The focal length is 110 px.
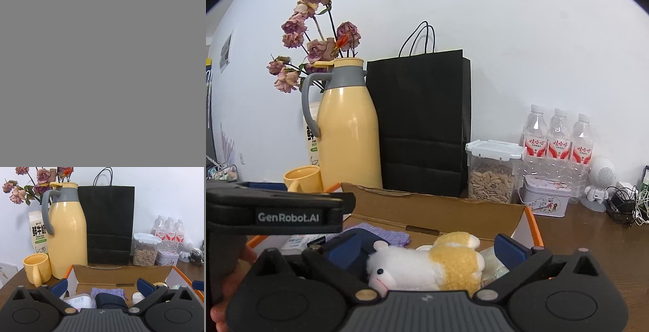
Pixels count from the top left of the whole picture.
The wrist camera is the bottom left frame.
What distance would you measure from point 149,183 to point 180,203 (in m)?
0.214

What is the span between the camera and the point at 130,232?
418mm

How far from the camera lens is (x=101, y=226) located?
0.430m

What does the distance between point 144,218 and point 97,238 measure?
269 millimetres

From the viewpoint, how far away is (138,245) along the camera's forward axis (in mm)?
424

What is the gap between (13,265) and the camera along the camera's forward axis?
26.65 inches

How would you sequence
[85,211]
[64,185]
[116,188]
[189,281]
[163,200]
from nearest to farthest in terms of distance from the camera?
[189,281] → [64,185] → [116,188] → [85,211] → [163,200]

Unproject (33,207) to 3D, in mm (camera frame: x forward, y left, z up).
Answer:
(518, 404, 251)

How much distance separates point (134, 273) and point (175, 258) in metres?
0.271

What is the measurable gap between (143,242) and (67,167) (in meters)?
0.385

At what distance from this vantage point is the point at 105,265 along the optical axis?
47.1 centimetres

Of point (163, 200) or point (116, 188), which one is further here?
point (163, 200)

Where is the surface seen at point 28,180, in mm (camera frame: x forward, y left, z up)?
(456, 460, 434)

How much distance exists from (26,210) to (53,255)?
458 mm

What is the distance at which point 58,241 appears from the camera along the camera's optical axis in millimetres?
300

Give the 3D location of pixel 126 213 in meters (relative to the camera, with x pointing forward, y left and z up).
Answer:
(0.394, -0.094, 0.140)

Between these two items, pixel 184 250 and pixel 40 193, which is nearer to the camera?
pixel 40 193

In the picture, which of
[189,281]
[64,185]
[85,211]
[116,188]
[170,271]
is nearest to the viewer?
[189,281]

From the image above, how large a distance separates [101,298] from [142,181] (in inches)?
21.20

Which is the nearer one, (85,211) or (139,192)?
(85,211)

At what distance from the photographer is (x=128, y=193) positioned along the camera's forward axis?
0.364 meters

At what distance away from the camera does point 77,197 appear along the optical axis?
12.27 inches

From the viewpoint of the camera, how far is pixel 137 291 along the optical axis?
301mm
